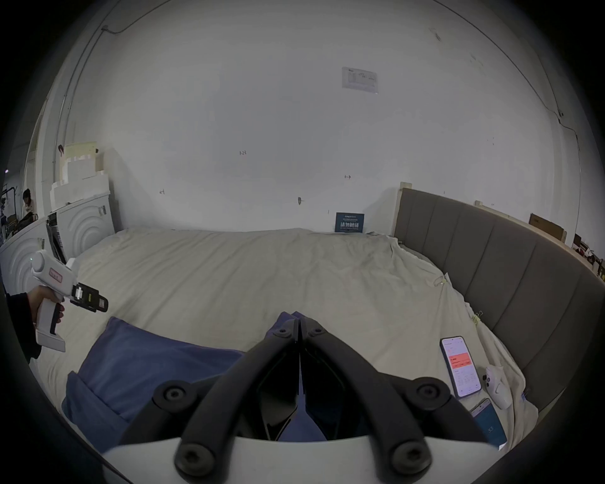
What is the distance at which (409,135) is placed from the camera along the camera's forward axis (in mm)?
852

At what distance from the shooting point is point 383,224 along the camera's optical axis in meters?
1.07

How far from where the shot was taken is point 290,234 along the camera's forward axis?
38.15 inches

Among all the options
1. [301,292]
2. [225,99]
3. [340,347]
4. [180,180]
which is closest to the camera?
[340,347]

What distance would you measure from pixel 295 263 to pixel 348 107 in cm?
91.0

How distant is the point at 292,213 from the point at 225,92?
2.899ft

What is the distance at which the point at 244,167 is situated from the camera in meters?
0.94

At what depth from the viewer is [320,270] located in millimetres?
621

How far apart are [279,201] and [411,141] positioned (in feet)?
3.00

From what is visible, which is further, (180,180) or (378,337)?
(180,180)

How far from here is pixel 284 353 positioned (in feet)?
0.24

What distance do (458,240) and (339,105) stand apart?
90.5 cm

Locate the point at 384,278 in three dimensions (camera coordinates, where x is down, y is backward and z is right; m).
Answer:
(0.122, -0.556, 0.276)

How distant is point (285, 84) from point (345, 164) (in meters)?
0.60

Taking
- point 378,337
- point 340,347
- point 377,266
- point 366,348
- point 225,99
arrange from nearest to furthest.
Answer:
point 340,347
point 366,348
point 378,337
point 377,266
point 225,99

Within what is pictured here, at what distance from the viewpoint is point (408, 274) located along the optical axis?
0.57 m

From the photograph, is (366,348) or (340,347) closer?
(340,347)

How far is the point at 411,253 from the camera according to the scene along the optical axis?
0.69 metres

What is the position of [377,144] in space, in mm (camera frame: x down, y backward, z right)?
(-574, -890, 437)

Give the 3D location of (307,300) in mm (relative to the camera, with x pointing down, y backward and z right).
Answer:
(157, -473, 13)

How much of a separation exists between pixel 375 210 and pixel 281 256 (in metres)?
0.67

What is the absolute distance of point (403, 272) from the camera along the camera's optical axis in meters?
0.58

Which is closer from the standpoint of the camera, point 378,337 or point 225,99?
point 378,337
